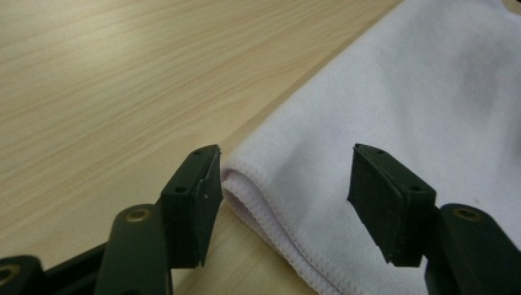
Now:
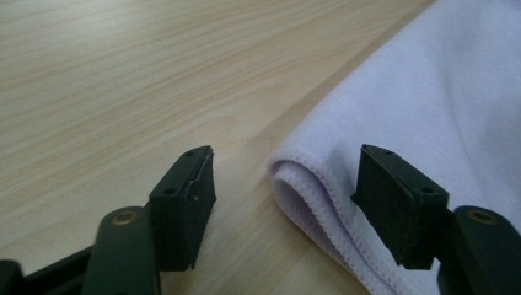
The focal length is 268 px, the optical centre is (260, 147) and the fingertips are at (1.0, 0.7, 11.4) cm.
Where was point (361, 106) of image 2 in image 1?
[308, 110]
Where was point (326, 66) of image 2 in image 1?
[288, 78]
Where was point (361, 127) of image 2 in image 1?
[307, 130]
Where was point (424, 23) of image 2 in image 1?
[380, 30]
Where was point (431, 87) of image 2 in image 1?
[381, 89]
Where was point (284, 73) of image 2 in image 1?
[247, 88]
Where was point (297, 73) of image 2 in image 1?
[260, 87]
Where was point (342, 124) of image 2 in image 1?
[284, 130]
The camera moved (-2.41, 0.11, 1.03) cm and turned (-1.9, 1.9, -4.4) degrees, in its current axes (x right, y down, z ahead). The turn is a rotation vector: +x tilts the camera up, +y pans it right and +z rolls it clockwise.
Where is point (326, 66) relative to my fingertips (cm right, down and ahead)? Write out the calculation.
Same point in image 1: (288, 78)
Lens distortion: small
With the camera's turn undone = (288, 78) rotated by (1.9, -1.9, 4.4) degrees = (285, 71)
Parallax in x = 285 - 326 = -41 px
Pixels from centre = 285 - 260 = 25 px
Depth = (focal length * move right - pixels from centre * move ahead) / parallax = (268 * (-2.41) - 25 * 1.03) / (-41) = (-645.88 - 25.75) / (-41) = -671.63 / (-41) = 16.4 cm
Right of the camera = (x - centre x) * depth / focal length = (326 - 260) * 16.4 / 268 = 4.0 cm
Down from the camera = (y - centre y) * depth / focal length = (66 - 147) * 16.4 / 268 = -5.0 cm
Offset = (right, down, depth) - fingertips = (4.0, -5.0, 16.4) - (1.0, 0.7, 11.4) = (3.0, -5.7, 5.0) cm
Would closing now pinch that exact spot? no
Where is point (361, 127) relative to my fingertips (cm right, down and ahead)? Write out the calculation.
Same point in image 1: (307, 130)
Lens distortion: small
With the camera's turn undone = (307, 130) rotated by (1.9, -1.9, 4.4) degrees = (299, 124)
Parallax in x = 299 - 361 = -62 px
Pixels from centre = 299 - 260 = 39 px
Depth = (focal length * move right - pixels from centre * move ahead) / parallax = (268 * (-2.41) - 39 * 1.03) / (-62) = (-645.88 - 40.17) / (-62) = -686.05 / (-62) = 11.1 cm
Right of the camera = (x - centre x) * depth / focal length = (361 - 260) * 11.1 / 268 = 4.2 cm
Down from the camera = (y - centre y) * depth / focal length = (127 - 147) * 11.1 / 268 = -0.8 cm
Offset = (right, down, depth) - fingertips = (4.2, -0.8, 11.1) - (1.0, 0.7, 11.4) = (3.2, -1.5, -0.3) cm
Would closing now pinch that exact spot? maybe
